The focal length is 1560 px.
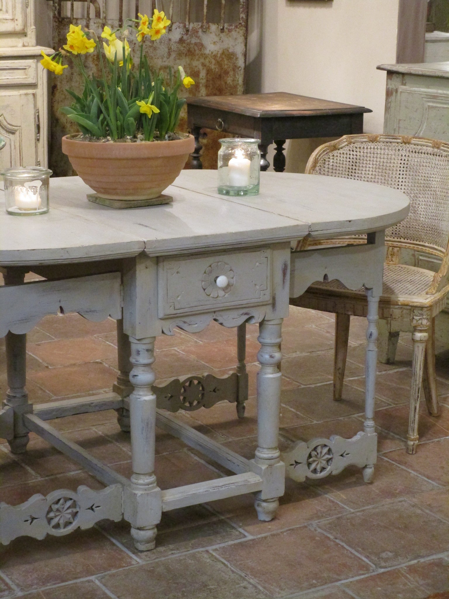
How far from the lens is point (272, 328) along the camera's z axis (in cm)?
395

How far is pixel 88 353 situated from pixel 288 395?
42.4 inches

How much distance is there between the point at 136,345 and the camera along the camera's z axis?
12.0 ft

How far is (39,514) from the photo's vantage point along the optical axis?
147 inches

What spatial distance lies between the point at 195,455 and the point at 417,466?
2.25 ft

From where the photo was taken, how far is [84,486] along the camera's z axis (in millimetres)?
3775

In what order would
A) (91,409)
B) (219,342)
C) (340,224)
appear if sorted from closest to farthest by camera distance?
(340,224) < (91,409) < (219,342)

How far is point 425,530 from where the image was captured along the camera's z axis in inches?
161

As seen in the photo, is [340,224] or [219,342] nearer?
[340,224]

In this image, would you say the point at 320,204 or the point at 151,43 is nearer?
the point at 320,204

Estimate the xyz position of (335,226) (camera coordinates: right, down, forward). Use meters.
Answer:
(0.27, -0.18, 3.83)

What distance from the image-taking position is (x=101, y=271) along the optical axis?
392cm

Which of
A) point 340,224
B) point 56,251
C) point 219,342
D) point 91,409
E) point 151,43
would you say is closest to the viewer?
point 56,251

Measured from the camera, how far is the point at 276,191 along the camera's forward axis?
174 inches

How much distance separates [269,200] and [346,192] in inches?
14.4

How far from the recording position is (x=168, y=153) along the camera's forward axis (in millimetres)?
3803

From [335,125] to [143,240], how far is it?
438 centimetres

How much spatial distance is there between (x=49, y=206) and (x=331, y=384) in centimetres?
225

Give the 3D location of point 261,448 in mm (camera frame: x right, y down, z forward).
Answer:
(98, 391, 4095)

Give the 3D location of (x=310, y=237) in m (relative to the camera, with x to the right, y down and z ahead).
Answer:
(0.21, -0.15, 3.83)

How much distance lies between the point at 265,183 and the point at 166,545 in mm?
1253

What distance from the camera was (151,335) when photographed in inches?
143

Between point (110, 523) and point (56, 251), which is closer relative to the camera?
point (56, 251)
